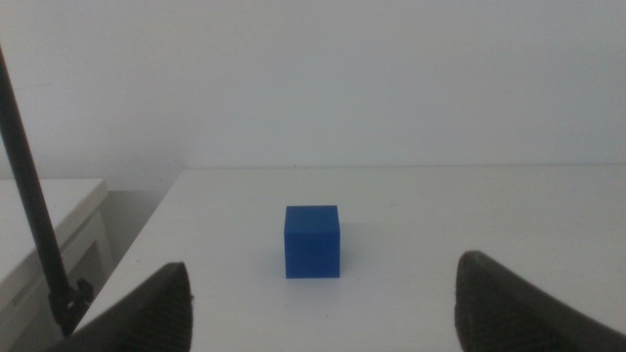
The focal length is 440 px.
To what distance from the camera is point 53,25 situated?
0.575 meters

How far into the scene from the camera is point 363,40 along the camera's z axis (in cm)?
57.7

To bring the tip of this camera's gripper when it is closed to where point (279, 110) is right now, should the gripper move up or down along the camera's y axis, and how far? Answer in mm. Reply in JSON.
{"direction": "up", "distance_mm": 123}

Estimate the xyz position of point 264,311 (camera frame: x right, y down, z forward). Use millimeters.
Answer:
(-42, 118, 386)

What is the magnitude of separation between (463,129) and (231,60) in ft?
1.099

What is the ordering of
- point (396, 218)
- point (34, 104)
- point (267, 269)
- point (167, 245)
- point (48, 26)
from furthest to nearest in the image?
point (34, 104)
point (48, 26)
point (396, 218)
point (167, 245)
point (267, 269)

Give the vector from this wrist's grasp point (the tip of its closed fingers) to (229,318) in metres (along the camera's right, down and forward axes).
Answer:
(-0.075, 0.091, 0.260)

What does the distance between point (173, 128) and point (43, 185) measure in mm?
195

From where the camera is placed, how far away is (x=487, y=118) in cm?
62.2

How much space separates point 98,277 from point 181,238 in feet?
0.737

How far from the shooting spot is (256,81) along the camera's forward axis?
60.3 cm

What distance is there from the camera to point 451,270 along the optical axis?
16.95 inches

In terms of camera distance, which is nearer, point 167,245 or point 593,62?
point 167,245

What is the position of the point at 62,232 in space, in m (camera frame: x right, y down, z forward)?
(-0.295, 0.067, 0.525)

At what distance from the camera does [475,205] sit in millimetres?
544

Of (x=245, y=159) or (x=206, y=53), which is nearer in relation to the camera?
(x=206, y=53)

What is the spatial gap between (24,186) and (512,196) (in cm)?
54.4

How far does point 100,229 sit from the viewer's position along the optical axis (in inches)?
24.90

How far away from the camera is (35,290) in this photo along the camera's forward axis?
0.472 meters

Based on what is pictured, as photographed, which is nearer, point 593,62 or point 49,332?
point 49,332

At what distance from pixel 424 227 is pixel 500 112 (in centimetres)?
22.8

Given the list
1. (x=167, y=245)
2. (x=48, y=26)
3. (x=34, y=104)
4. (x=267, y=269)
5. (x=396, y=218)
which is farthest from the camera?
(x=34, y=104)

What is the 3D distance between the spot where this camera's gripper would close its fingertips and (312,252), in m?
0.292

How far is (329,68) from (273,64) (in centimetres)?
7.5

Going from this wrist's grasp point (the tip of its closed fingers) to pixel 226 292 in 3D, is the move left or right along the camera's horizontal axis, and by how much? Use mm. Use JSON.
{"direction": "left", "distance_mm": 83}

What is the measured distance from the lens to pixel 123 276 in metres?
0.435

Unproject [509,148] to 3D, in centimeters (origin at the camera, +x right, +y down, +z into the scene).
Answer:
(28.2, -4.0, 64.0)
